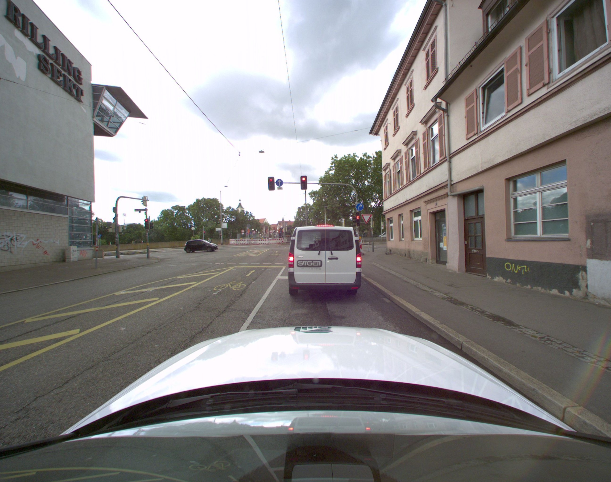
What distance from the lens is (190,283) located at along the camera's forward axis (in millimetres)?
7806

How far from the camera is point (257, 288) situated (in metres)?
7.09

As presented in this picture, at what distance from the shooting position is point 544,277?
5.72 metres

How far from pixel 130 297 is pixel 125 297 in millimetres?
122

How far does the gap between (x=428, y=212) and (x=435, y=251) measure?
75.6 inches

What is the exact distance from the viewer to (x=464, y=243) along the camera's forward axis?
8.97 metres

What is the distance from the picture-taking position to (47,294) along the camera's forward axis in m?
7.09

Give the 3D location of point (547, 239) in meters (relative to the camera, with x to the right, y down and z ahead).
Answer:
(5.89, 0.00, 5.68)

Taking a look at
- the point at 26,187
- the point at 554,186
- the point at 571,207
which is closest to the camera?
the point at 571,207

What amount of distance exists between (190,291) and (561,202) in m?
9.90

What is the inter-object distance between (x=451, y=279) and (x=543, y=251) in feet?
8.05

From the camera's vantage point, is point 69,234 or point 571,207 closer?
point 571,207

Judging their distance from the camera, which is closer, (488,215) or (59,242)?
(488,215)

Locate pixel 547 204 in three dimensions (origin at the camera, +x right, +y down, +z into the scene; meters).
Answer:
(6.05, -0.88, 5.81)

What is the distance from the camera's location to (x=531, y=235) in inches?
246

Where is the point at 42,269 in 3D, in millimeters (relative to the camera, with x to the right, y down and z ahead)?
(-15375, 1687, 13133)

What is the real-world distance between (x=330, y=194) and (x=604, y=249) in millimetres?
37794

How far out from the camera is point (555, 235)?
221 inches

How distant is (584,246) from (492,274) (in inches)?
106

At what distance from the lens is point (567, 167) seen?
517cm

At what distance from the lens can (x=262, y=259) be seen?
610 inches

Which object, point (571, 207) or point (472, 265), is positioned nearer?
point (571, 207)

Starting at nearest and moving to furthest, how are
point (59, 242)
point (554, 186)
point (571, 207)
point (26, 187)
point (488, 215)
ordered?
point (571, 207) → point (554, 186) → point (488, 215) → point (26, 187) → point (59, 242)
